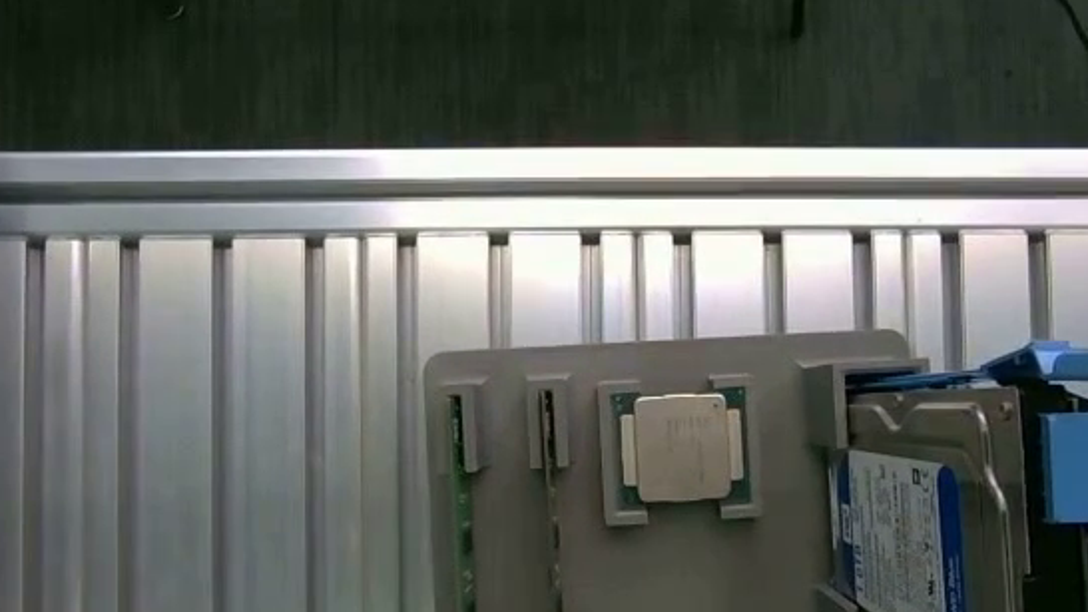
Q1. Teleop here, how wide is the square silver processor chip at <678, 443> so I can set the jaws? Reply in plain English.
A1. It measures about 43 mm.

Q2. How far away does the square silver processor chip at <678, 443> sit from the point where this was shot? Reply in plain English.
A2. 319 mm from the camera.

